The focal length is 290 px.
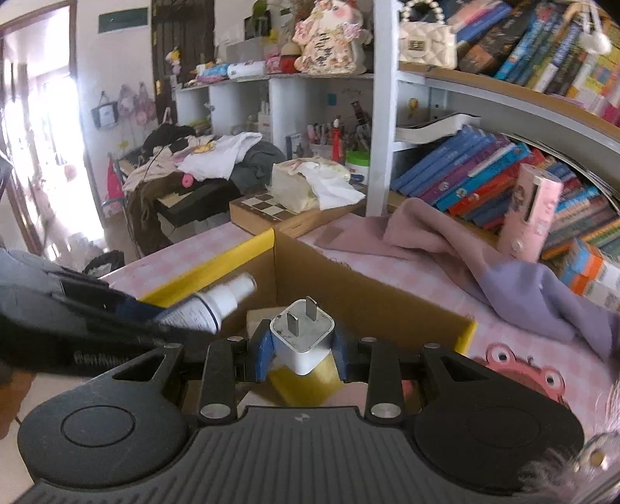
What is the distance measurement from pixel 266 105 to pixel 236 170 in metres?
0.355

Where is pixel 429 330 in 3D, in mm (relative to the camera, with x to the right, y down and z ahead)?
(109, 62, 224)

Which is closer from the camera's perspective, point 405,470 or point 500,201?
point 405,470

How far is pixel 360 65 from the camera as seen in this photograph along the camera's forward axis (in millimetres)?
479

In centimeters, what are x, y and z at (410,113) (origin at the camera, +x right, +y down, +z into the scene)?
(24.0, -31.9, 55.0)

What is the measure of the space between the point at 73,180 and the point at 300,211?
8.202ft

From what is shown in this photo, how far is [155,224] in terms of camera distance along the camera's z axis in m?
0.727

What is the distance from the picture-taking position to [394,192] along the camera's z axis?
1.979 feet

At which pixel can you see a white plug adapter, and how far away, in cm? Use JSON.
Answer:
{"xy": [303, 334], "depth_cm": 12.1}

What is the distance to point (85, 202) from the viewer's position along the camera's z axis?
80.11 inches

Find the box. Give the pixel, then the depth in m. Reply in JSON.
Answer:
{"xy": [217, 267], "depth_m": 0.276}

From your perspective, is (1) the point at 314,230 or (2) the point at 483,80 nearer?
(2) the point at 483,80

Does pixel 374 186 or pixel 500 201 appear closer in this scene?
pixel 500 201

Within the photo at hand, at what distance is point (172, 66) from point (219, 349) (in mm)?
2211

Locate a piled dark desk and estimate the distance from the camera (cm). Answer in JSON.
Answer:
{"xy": [193, 185], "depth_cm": 70.4}

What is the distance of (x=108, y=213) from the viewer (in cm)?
213.1

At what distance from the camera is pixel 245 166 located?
2.257 feet

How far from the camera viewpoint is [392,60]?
15.68 inches

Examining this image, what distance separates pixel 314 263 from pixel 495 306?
0.272m

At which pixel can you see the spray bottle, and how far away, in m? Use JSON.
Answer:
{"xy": [213, 304], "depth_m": 0.191}

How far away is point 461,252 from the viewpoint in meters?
0.382
